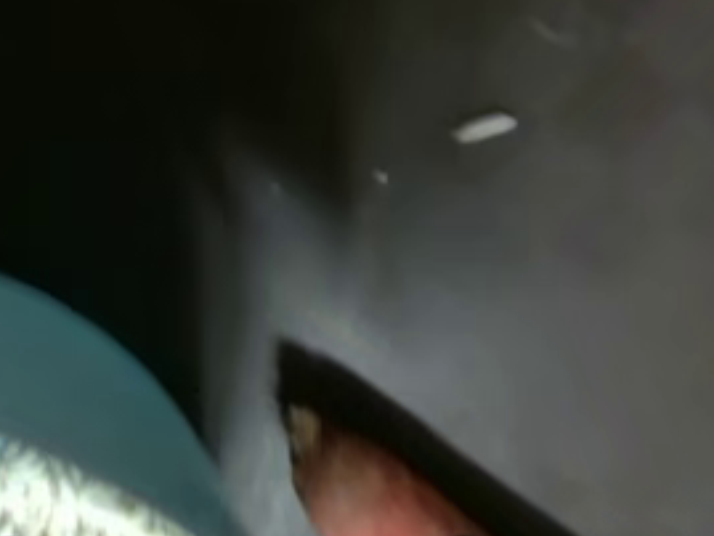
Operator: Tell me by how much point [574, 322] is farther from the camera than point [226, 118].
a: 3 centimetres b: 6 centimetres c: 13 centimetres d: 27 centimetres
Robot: a: 3 centimetres
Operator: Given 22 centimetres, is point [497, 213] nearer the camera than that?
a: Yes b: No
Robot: a: Yes
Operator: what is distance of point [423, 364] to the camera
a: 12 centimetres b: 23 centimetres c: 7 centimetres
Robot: a: 12 centimetres
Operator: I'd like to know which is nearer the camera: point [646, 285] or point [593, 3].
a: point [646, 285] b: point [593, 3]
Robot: b: point [593, 3]
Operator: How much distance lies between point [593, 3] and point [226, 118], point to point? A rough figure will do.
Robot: 4 centimetres
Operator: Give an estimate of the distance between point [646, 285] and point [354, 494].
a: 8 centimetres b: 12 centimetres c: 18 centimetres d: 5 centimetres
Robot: d: 5 centimetres
